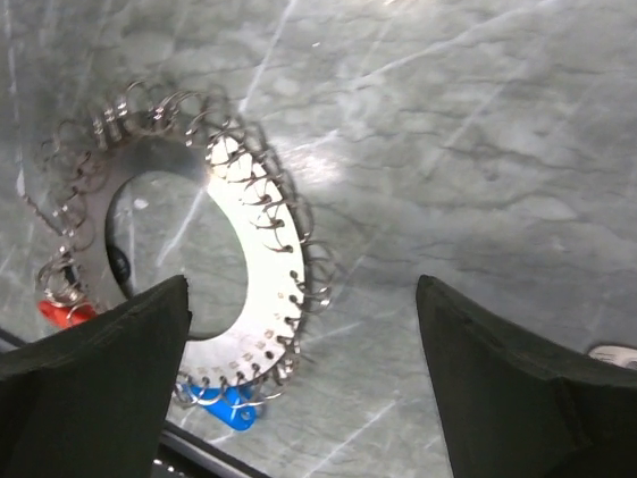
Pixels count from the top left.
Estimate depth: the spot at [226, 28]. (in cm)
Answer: 17.0 centimeters.
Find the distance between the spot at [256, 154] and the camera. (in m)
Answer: 0.184 meters.
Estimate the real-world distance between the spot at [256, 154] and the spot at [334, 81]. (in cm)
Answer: 4.5 centimeters.
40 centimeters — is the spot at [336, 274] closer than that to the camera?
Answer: Yes.
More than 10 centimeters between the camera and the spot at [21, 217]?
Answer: Yes.
